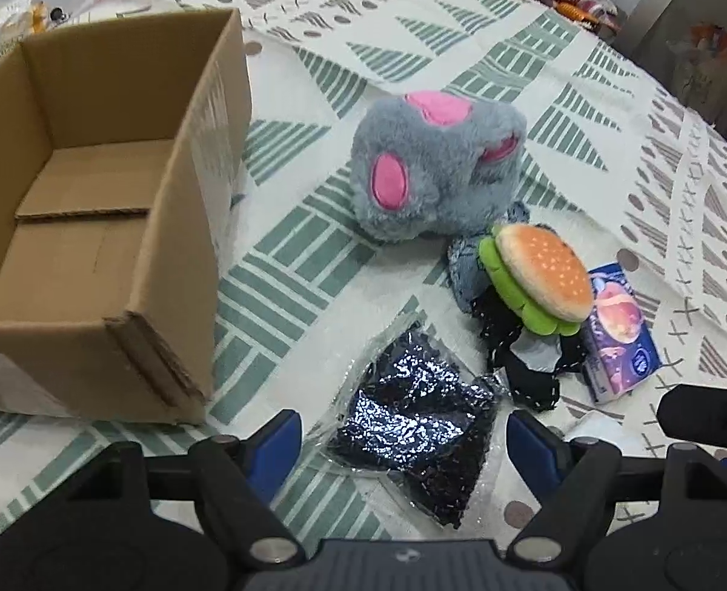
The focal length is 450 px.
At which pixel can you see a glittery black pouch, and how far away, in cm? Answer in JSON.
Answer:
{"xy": [417, 428], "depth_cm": 17.1}

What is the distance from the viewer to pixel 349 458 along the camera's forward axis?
17.0cm

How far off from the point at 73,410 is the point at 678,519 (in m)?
0.190

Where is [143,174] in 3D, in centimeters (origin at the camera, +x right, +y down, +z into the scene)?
(-13.8, -7.5, 25.0)

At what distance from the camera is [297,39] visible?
361mm

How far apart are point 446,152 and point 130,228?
176 mm

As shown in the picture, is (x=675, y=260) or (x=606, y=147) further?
(x=606, y=147)

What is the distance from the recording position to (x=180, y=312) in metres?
0.141

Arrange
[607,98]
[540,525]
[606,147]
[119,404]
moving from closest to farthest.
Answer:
[540,525], [119,404], [606,147], [607,98]

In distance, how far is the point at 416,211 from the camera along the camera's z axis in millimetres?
202

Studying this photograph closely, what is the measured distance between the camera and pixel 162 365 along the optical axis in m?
0.128

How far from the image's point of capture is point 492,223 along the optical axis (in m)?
0.238

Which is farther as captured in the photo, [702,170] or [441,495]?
[702,170]

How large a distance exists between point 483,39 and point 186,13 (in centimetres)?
32.9

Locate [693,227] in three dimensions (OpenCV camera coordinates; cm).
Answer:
(30.4, -6.7, 33.4)

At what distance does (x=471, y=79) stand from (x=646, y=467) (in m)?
0.367

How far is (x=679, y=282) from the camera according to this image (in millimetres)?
284

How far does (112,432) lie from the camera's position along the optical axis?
0.173 meters
